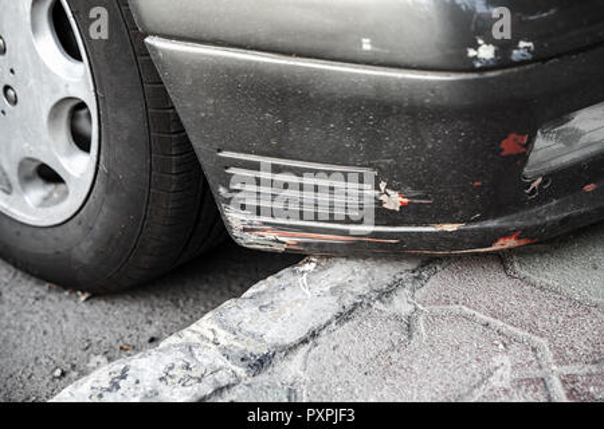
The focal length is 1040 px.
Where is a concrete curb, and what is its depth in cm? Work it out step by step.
Location: (248, 333)
Edge pixels: (53, 400), (420, 260)
Size in the image = √((420 - 53)² + (400 - 260)²) = 393 px
Actual size ≈ 52.0 cm
Depth = focal length × actual size / size in the image = 1040 × 52.0 / 393 = 137.6 cm
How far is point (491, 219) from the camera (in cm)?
136.0
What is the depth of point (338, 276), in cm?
146.6
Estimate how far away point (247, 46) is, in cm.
126.7
